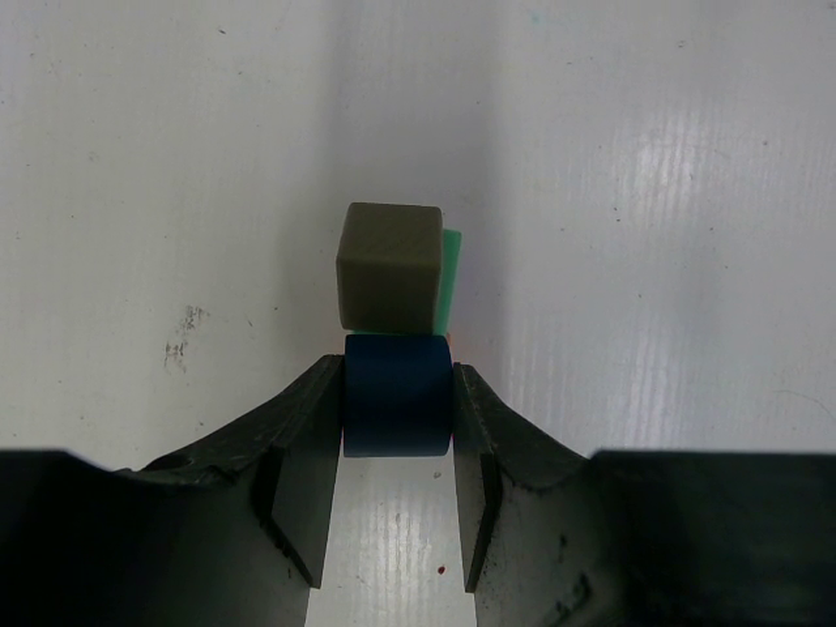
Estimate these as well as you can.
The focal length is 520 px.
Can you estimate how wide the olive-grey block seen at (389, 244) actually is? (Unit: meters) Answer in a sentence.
Side to side, the width of the olive-grey block seen at (389, 244) is about 0.029 m.
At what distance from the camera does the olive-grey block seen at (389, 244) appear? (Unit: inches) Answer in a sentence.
Relative to the camera, the olive-grey block seen at (389, 244) sits at a depth of 5.6 in.
